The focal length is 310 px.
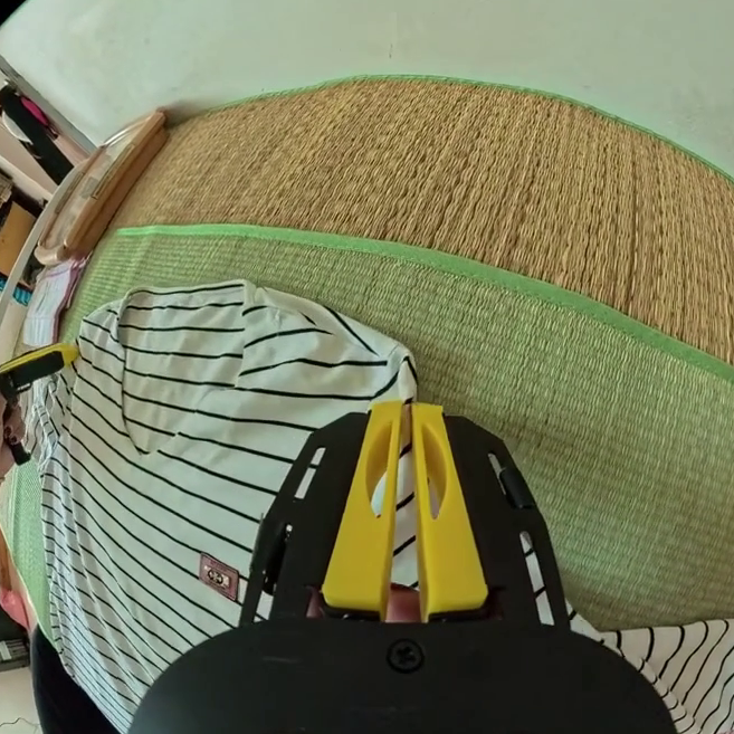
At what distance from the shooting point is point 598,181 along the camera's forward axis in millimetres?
238

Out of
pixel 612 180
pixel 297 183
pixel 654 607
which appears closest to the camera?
pixel 654 607

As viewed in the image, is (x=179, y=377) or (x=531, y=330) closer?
(x=531, y=330)

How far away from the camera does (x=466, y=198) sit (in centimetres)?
27.2

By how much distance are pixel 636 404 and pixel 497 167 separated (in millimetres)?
260

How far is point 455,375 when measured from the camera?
0.23 meters

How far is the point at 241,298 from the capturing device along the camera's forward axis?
0.30 metres

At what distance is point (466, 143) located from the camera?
292mm

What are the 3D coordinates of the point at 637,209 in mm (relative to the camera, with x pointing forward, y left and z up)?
(219, -256, 170)

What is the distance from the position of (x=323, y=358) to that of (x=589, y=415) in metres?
0.20

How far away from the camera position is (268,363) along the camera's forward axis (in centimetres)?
26.4

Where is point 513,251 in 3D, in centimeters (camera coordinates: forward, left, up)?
(24.3, -12.1, 10.2)

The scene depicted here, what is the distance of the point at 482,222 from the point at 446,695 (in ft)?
1.00

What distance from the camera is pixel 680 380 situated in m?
0.17

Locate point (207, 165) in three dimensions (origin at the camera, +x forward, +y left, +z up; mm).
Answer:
(435, 267, 333)

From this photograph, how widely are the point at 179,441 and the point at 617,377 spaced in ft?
1.29

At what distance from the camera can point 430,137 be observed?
1.008 ft

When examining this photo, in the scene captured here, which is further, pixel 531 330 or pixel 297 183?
pixel 297 183

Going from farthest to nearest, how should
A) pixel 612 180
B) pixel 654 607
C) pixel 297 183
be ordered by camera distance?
pixel 297 183 → pixel 612 180 → pixel 654 607

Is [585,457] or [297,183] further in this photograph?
[297,183]

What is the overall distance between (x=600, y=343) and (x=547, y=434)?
3.31 inches

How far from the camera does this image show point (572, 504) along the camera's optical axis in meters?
0.17

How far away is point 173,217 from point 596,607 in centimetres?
67.2
